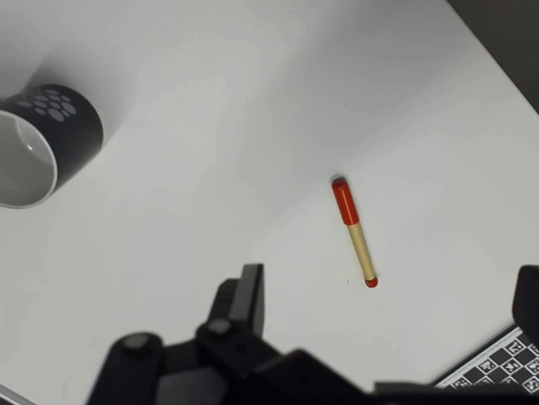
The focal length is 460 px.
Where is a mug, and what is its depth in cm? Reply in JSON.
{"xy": [77, 130], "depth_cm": 39.9}
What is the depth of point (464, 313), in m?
0.536
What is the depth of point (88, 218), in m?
0.486
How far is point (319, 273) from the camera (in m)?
0.515
